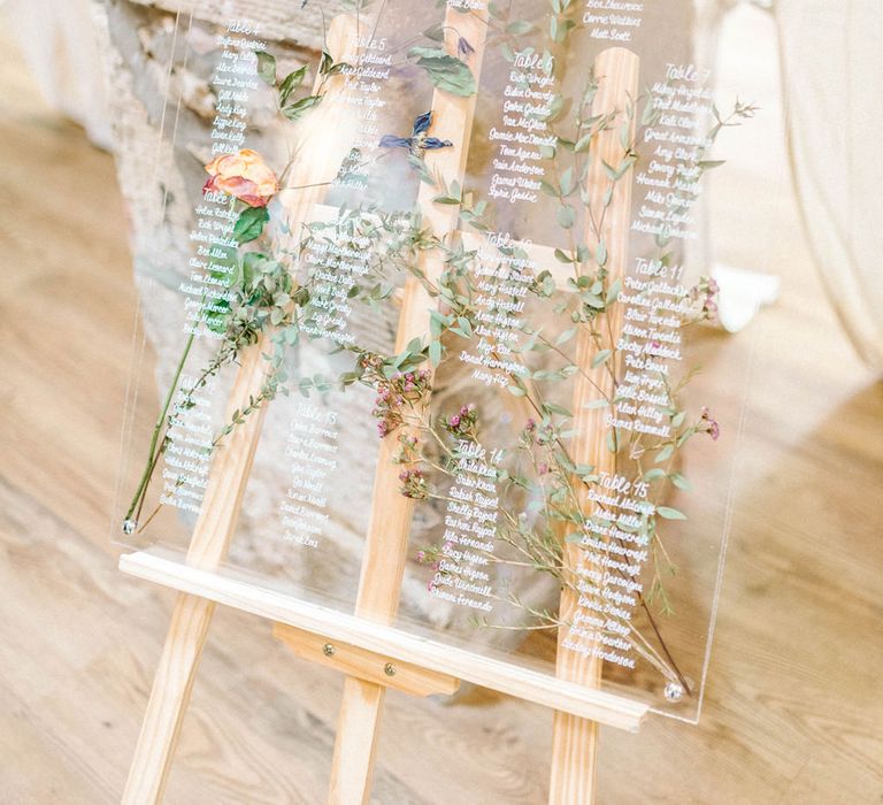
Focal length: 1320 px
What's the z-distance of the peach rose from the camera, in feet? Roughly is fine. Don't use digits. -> Four feet.
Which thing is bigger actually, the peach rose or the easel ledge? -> The easel ledge.
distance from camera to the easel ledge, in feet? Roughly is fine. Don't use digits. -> Four feet.
